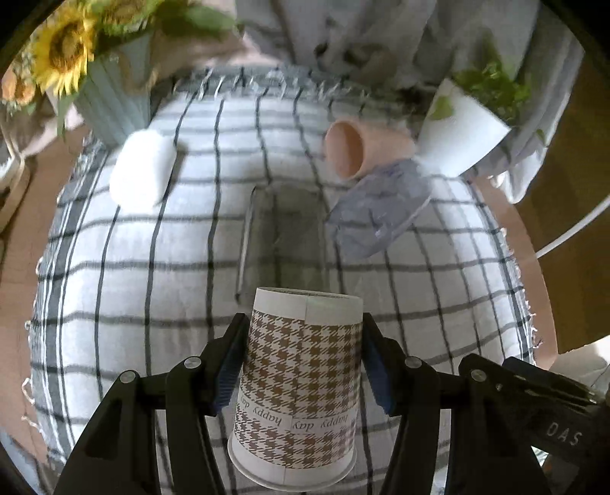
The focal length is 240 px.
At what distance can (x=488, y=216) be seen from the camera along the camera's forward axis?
0.315m

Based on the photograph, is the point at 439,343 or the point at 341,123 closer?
the point at 439,343

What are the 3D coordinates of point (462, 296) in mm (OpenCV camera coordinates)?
(198, 47, 238)

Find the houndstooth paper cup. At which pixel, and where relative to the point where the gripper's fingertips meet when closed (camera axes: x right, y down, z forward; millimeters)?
(301,384), offset (0, 13, -51)

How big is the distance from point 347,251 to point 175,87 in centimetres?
39.7

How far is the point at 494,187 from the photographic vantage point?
0.396m

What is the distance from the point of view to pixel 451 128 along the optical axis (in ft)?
0.876

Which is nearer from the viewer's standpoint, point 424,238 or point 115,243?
point 115,243

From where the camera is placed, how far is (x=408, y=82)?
35.4 cm

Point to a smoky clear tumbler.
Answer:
[281,235]

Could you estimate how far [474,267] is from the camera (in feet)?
0.862

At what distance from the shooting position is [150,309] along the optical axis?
169 millimetres

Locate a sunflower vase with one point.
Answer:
[113,95]

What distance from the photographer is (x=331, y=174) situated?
0.900ft

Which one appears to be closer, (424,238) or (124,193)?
(124,193)

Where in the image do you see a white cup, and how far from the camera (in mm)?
[142, 167], 169 mm

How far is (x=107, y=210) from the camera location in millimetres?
195

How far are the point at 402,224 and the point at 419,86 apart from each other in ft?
1.355

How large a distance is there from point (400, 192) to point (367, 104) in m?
0.299

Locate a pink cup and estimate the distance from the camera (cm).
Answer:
(350, 150), 25.2 cm

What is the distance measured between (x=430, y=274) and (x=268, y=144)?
0.257m

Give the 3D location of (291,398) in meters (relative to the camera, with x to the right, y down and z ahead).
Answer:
(-0.004, 0.054, 0.078)

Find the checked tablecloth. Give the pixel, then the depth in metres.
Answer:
[113, 286], 0.167 metres
